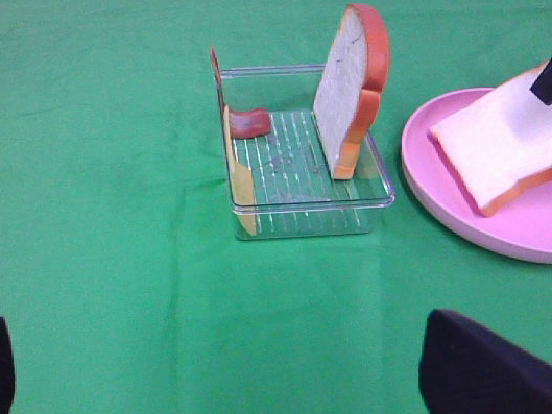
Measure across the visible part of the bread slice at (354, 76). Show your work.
Actual span ~ 13.7 cm
Opposite edges: (327, 161), (375, 11)
Span in pixels = sqrt((375 - 327)**2 + (161 - 11)**2) = 157 px
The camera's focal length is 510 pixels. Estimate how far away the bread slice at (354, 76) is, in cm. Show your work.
Distance = focal length * actual span / span in pixels = 510 * 13.7 / 157 = 44.5 cm
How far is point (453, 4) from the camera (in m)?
0.705
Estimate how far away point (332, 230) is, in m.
0.450
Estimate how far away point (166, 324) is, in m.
0.393
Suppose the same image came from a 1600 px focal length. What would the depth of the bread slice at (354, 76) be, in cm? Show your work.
Distance = focal length * actual span / span in pixels = 1600 * 13.7 / 157 = 139.6 cm
